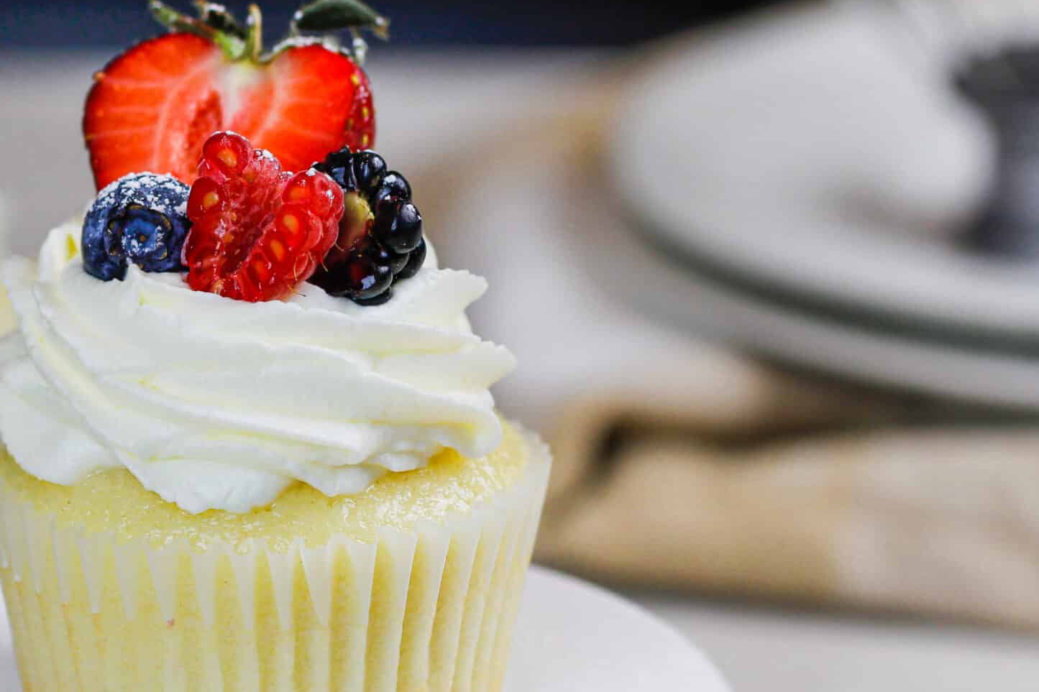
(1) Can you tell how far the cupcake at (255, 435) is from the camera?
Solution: approximately 15.5 inches
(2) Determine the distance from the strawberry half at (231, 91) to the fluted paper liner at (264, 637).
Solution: approximately 2.6 inches
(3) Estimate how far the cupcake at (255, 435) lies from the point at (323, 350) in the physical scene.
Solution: approximately 0.5 inches
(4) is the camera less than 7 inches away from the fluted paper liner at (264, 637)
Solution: no
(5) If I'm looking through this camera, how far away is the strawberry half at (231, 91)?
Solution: approximately 16.1 inches
